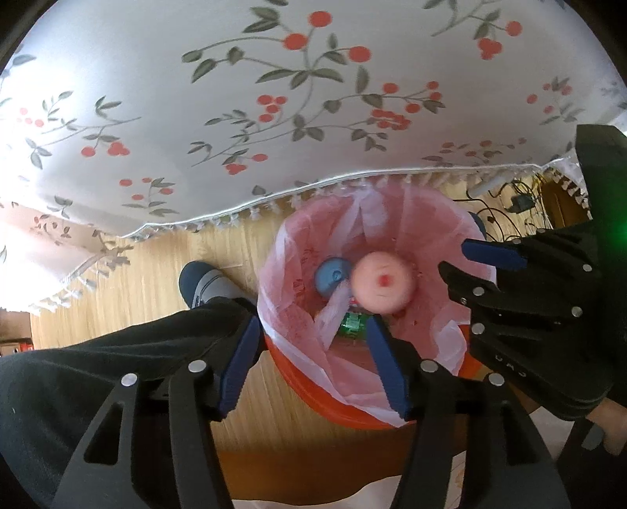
Prompt: Q: distance between the spot at pixel (112, 239) and the lined bin at (298, 376) in cm? Digits only.
Response: 38.5

Prompt: Which one is more in the foreground, the spot at pixel (274, 104) or the lined bin at (298, 376)?
Response: spot at pixel (274, 104)

Prompt: Which of the spot at pixel (263, 436) and the spot at pixel (507, 339) is the camera farther from?
Response: spot at pixel (263, 436)

Prompt: I need to know: is the spot at pixel (318, 220) over 37 centimetres from the camera?
Response: no

Prompt: Looking at this photo, what's the depth of the spot at pixel (112, 239) in cm? Digits only.
Response: 32.1

Prompt: How far is the spot at pixel (365, 120) from me, looking through this camera in cm? Digits only.
Response: 12.4

Prompt: Depth of the spot at pixel (196, 249) from the viewer in cm? Digits only.
Response: 53.7

Prompt: What distance separates the spot at pixel (318, 220) from the spot at pixel (196, 249) in cm? Digits only.
Response: 38.8

